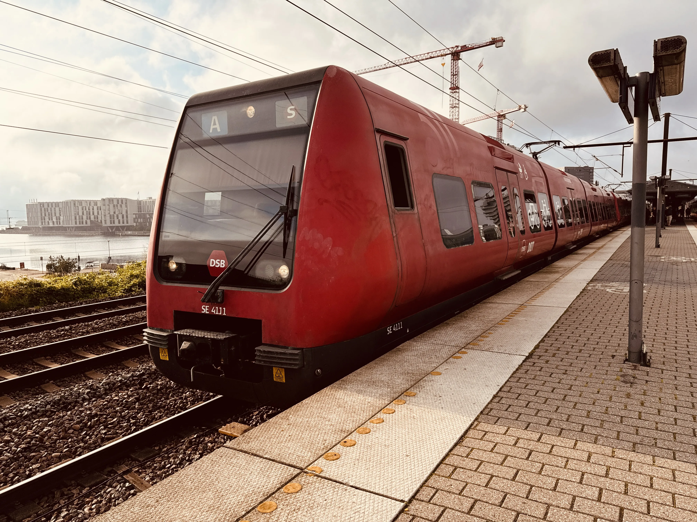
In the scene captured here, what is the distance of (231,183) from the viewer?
4.34m

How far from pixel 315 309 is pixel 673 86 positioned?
13.6ft

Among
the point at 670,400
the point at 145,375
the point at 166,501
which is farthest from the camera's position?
the point at 145,375

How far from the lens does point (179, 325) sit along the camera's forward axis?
175 inches

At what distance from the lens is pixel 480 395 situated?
12.4ft

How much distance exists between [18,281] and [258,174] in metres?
13.7

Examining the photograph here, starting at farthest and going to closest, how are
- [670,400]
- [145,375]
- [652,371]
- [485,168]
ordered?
1. [485,168]
2. [145,375]
3. [652,371]
4. [670,400]

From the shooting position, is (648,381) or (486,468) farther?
(648,381)

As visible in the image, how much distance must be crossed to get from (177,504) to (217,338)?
1.60 metres

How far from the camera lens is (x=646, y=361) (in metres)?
4.48

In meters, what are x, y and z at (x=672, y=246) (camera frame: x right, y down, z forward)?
(13.31, -0.59, 19.06)

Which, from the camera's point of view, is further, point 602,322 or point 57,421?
point 602,322

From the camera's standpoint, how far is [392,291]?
4469mm

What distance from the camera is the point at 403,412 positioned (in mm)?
3463

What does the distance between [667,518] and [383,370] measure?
2514mm

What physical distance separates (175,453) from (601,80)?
16.7ft

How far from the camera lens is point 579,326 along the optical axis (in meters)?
6.12

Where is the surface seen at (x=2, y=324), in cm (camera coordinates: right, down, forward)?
(-722, 134, 966)

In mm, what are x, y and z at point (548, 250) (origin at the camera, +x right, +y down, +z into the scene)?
(5412, -279, 12562)

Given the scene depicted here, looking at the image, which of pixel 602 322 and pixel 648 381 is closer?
pixel 648 381

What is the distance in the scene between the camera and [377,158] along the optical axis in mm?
4395

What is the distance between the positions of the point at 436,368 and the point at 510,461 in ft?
5.64

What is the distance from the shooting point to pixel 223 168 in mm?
4430
